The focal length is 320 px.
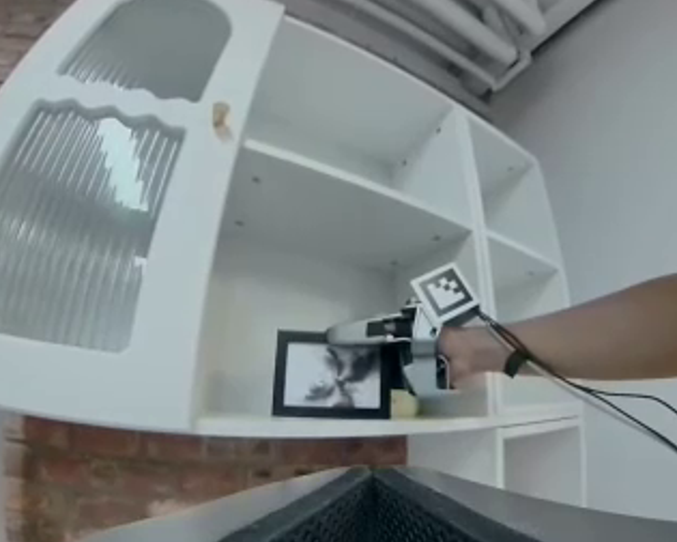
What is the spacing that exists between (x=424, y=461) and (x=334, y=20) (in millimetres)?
1469

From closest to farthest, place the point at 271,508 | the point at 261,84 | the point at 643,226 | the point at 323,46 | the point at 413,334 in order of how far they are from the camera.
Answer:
the point at 271,508 → the point at 413,334 → the point at 323,46 → the point at 261,84 → the point at 643,226

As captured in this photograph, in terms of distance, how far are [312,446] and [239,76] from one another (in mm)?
641

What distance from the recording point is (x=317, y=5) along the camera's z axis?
3.599ft

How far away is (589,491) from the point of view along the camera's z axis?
2.225ft

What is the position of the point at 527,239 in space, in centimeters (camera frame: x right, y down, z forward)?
(47.4, -8.7, 74.6)

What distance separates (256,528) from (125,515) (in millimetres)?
596

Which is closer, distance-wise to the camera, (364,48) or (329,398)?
(329,398)

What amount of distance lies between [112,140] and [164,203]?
0.10 metres

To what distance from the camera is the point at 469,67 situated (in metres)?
1.17

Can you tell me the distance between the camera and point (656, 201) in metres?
0.72

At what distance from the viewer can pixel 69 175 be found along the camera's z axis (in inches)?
10.91

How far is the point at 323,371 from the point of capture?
16.36 inches

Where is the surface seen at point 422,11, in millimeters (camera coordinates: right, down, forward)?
(290, -969, 1029)

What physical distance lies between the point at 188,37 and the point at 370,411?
0.57 metres

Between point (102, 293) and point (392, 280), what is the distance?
1.843 feet

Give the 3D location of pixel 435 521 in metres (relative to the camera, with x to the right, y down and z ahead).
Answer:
(0.025, 0.065, 0.068)

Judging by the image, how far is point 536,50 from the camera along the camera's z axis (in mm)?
1224

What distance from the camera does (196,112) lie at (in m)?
0.36

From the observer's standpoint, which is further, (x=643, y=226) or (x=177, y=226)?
(x=643, y=226)

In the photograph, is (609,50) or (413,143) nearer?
(413,143)

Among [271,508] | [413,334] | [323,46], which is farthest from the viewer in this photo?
[323,46]

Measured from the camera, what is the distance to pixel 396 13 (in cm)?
104.1
